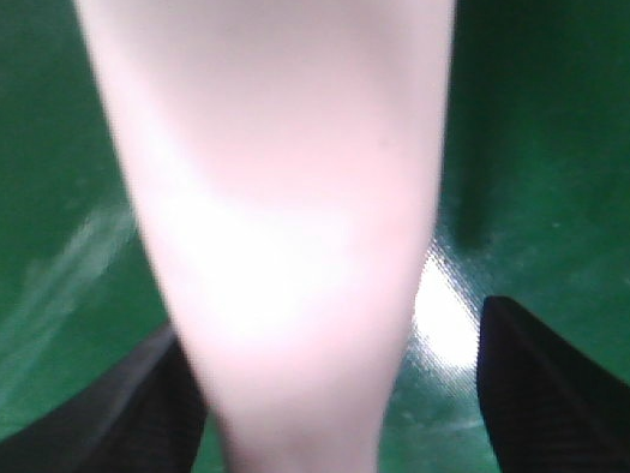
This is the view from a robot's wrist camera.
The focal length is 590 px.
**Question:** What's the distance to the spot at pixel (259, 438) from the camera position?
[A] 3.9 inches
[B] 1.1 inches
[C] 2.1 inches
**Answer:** A

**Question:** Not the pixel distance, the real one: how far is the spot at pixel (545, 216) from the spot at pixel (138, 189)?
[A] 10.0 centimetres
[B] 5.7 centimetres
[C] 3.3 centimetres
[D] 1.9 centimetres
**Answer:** A

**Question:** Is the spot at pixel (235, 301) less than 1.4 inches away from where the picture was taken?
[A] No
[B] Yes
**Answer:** A

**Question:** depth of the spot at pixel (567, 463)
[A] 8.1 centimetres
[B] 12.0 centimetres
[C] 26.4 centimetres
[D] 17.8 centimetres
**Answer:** A

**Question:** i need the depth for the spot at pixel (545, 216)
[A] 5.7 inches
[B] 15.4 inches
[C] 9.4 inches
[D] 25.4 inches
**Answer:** A

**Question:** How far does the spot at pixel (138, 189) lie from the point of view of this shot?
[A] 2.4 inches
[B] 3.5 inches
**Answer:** B

